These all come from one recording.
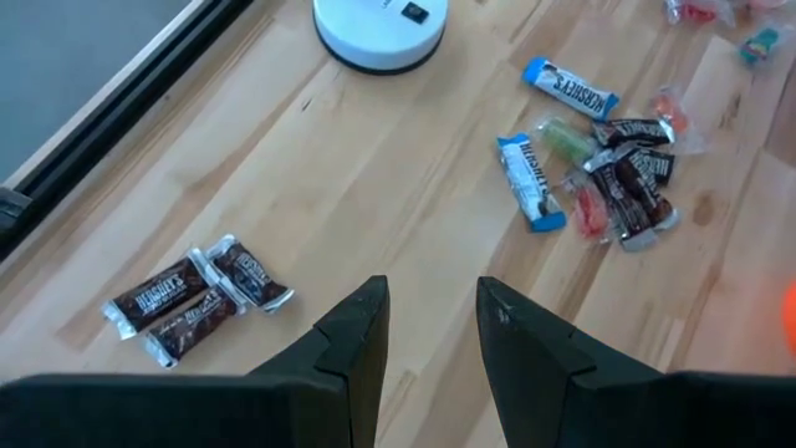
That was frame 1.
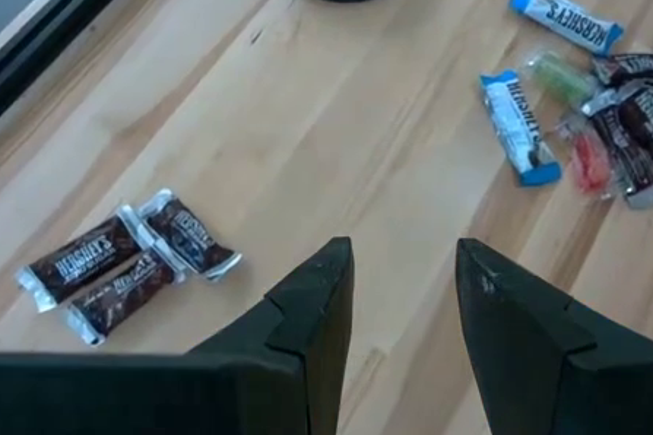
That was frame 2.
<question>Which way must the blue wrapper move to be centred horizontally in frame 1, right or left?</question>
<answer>left</answer>
